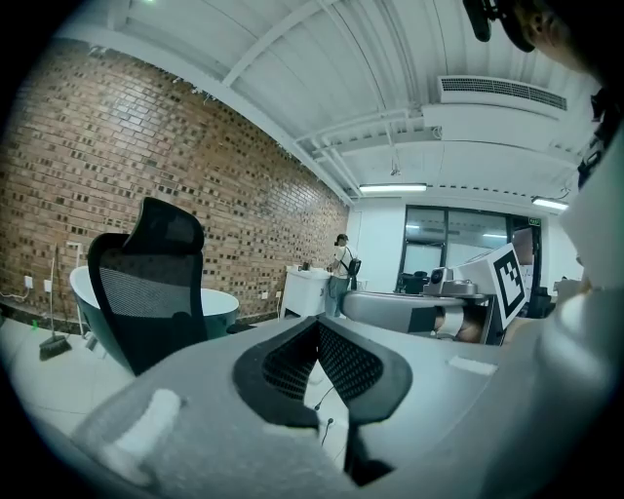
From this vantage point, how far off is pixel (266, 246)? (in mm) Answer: around 1800 mm
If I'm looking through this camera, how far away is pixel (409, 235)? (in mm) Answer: around 2945 mm
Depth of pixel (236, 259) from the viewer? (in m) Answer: around 1.492 m
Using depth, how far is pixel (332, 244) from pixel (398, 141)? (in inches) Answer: around 86.9 in
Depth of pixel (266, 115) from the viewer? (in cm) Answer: around 147.1 cm
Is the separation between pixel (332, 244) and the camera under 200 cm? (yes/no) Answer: no
